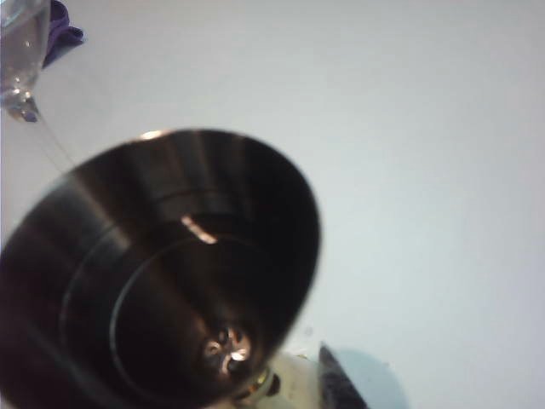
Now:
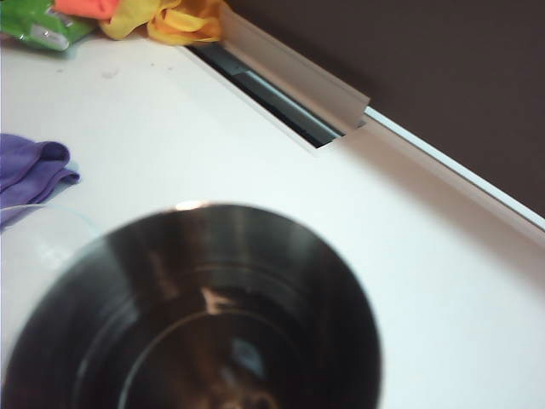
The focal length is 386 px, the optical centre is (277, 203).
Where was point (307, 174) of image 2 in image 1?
out of view
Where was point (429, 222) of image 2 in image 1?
out of view
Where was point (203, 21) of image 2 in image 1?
out of view
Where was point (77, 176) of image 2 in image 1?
[79, 33]
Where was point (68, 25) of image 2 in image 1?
out of view
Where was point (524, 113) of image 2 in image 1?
out of view
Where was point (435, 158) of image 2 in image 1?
out of view
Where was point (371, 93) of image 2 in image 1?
out of view
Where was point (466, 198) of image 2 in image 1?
out of view
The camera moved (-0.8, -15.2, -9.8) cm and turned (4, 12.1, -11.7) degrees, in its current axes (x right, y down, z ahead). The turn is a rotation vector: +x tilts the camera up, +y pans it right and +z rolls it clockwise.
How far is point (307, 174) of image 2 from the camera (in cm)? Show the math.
Same point in image 1: out of view, so can't triangulate
Estimated depth ≈ 52.2 cm
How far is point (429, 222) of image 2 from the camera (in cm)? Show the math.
Same point in image 1: out of view, so can't triangulate
Estimated depth ≈ 49.2 cm
